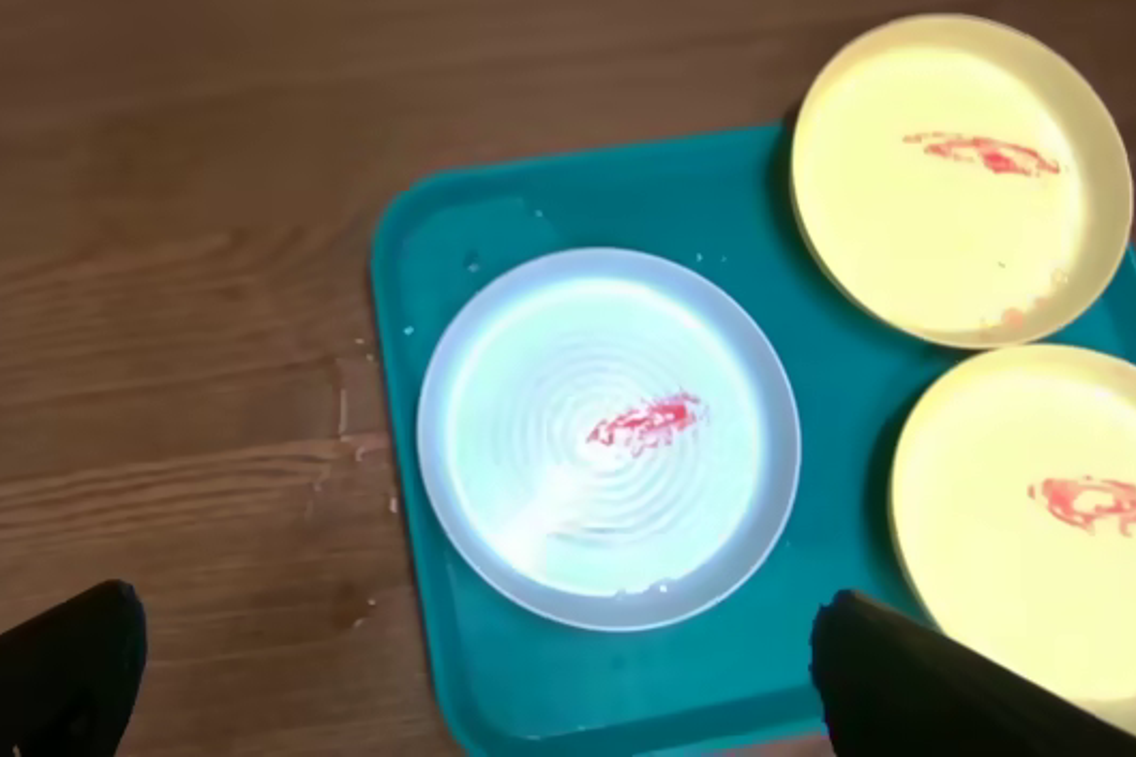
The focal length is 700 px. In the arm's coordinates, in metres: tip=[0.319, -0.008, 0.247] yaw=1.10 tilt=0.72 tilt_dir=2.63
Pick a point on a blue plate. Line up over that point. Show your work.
Blue plate: pixel (607, 438)
Spot straight below the gripper: (457, 579)
Gap right in the image: about 0.075 m
Gap up in the image: about 0.069 m
Image right, in the arm's axes = (cos(yaw), sin(yaw)) = (cos(1.10), sin(1.10)) = (0.454, 0.891)
Image up, in the arm's axes = (-sin(yaw), cos(yaw)) = (-0.891, 0.454)
Move = gap right * image right + gap up * image up = 0.075 * (0.454, 0.891) + 0.069 * (-0.891, 0.454) = (-0.027, 0.098) m
Goal = tip + move = (0.319, -0.008) + (-0.027, 0.098) = (0.292, 0.090) m
Distance to move = sqrt((-0.027)^2 + 0.098^2) = 0.102 m
Lined up already (within 0.02 m)? 0.102 >= 0.02, so no
